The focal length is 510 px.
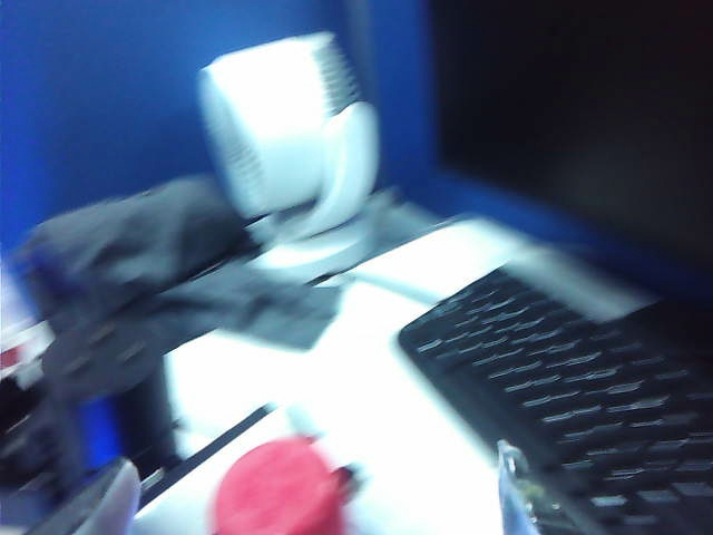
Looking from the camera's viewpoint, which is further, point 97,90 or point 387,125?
point 387,125

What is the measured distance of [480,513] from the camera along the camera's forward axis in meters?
0.344

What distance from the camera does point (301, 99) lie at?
1.937 ft

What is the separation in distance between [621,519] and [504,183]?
25.8 cm

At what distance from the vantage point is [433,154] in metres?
0.501

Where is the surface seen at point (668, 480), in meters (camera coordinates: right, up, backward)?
(0.190, -0.133, -0.315)

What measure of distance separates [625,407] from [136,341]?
12.76 inches

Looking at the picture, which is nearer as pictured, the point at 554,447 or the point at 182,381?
the point at 554,447

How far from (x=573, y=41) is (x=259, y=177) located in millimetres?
377

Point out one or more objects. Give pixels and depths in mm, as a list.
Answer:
- white fan (296, 144): 595 mm

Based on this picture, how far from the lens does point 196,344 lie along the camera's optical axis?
544 mm

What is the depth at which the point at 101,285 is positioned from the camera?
0.528 m

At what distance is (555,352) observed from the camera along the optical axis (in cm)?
41.5

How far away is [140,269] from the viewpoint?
0.547 m

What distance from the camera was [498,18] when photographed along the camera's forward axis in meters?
0.368

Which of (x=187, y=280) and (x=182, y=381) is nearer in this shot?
(x=182, y=381)

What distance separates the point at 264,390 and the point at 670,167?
1.199 feet

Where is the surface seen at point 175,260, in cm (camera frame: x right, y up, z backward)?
(-21.2, 0.6, -57.4)
